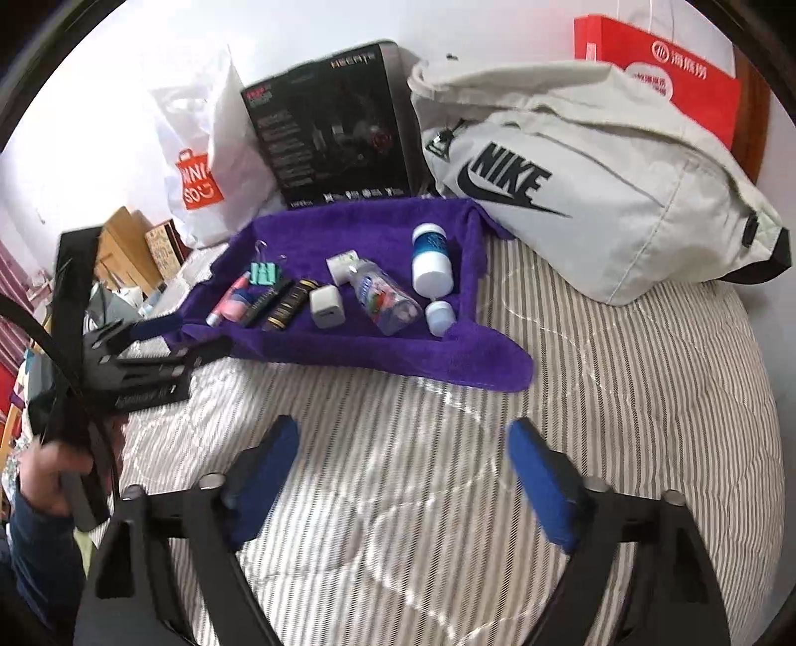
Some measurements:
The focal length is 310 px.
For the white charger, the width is 1.2 inches.
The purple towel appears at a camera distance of 8.3 inches.
